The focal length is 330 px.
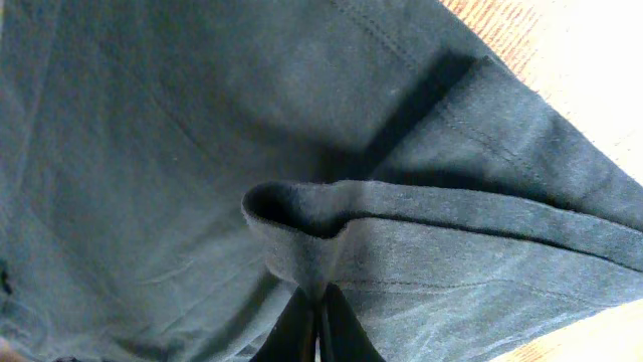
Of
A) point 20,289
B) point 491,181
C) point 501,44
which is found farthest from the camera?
point 20,289

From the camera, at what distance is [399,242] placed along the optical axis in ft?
0.504

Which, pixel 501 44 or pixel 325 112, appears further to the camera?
pixel 325 112

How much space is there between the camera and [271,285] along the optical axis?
8.83 inches

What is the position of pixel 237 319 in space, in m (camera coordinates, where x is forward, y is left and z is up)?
(0.257, 0.064, -0.110)

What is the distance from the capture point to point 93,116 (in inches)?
8.34

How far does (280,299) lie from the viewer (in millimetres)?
225

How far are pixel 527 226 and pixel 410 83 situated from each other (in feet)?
0.263

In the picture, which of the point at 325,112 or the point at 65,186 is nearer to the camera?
the point at 325,112

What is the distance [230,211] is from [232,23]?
11.0cm

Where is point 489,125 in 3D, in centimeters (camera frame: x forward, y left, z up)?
(13.0, -6.8, 2.2)

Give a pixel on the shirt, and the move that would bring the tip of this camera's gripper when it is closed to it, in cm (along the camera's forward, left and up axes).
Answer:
(151, 151), offset (11.3, 10.7, 5.3)

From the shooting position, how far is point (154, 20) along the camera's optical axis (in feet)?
0.538

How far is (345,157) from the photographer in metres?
0.162

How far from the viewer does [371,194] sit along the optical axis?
0.148m

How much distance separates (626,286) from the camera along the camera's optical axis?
14.0cm

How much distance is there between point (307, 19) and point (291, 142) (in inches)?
2.30

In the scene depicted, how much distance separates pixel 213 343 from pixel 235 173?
18.0 centimetres
